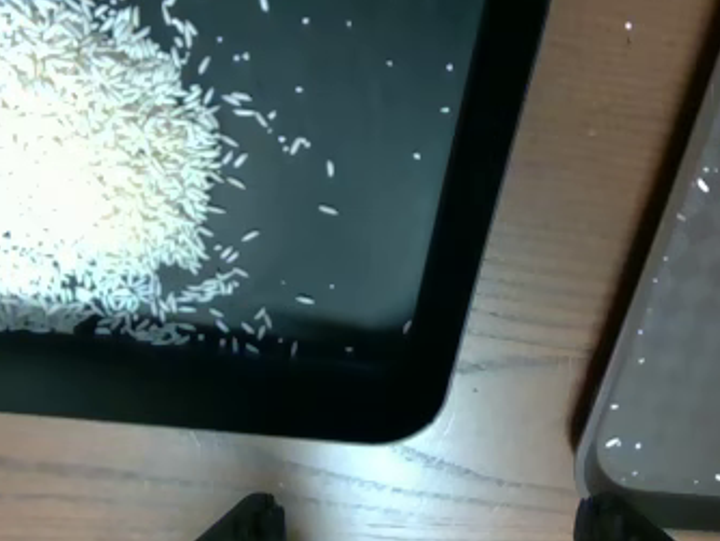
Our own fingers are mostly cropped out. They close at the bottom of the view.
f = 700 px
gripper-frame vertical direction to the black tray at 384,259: down
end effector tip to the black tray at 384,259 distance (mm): 183
